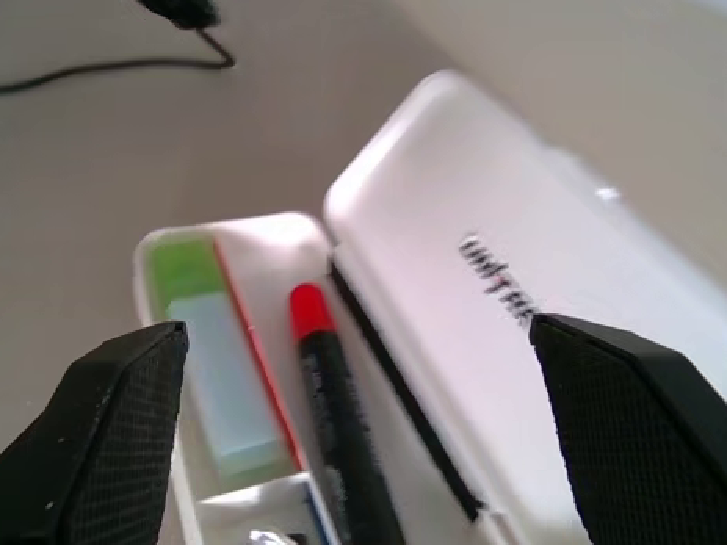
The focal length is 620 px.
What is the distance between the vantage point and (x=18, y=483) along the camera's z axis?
5.8 cm

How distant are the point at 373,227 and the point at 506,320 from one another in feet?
0.267

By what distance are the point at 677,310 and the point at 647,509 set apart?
11.7 cm

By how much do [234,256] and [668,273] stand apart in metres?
0.176

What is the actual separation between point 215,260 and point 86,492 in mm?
206

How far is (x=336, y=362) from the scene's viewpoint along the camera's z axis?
226 mm

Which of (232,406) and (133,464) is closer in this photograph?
(133,464)

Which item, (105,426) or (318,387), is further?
(318,387)

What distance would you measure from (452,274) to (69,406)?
0.179 meters

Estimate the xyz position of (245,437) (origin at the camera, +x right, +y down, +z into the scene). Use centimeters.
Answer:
(-3.8, 5.3, 19.4)

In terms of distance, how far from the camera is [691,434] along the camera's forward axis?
2.62 inches

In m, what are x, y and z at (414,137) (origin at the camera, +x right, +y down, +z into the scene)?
(0.021, -0.058, 0.270)

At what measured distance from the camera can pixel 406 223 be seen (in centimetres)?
25.8

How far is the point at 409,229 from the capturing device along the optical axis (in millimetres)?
255

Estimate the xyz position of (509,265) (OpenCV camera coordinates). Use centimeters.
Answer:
(5.0, -0.2, 21.7)

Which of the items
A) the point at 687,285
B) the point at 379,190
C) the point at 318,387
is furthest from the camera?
the point at 379,190

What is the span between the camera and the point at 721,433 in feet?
0.220

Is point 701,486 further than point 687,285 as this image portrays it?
No

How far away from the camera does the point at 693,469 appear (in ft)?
0.213

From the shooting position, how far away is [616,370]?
79mm

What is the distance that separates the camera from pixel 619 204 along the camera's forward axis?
0.197 m

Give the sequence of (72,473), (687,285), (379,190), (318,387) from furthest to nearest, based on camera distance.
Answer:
(379,190) > (318,387) > (687,285) > (72,473)
